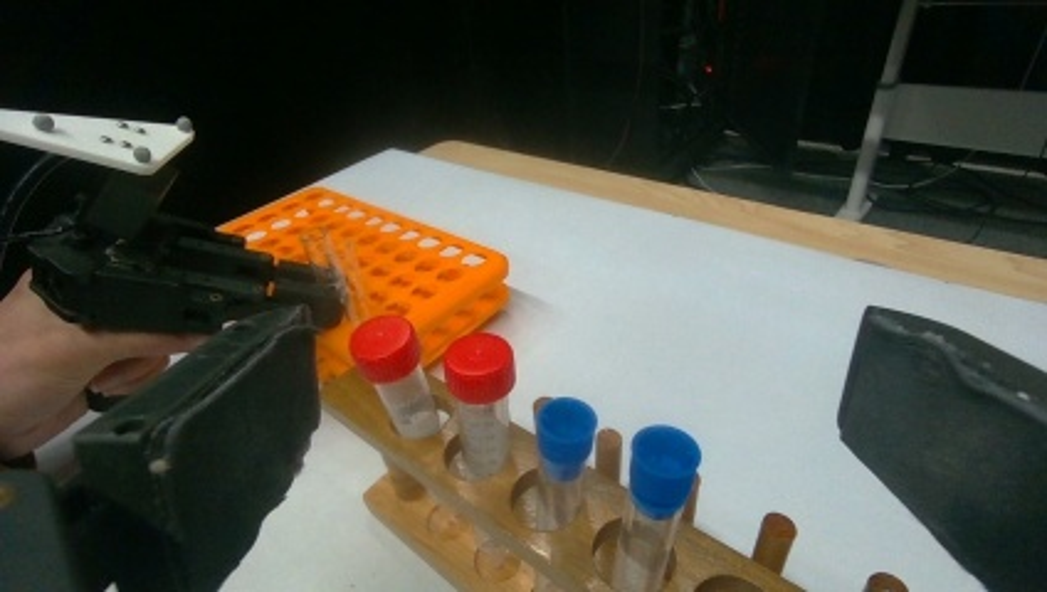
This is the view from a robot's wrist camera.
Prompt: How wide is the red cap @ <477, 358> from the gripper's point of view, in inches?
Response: 0.7 in

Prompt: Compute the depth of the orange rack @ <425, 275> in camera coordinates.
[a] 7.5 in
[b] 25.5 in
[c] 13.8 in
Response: c

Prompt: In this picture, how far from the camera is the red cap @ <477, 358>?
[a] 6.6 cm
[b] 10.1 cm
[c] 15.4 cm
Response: c

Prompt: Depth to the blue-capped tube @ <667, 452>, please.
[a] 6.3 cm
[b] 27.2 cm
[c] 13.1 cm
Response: c

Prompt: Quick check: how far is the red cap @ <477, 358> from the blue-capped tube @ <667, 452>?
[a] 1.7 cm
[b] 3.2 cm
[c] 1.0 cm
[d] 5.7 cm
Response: d

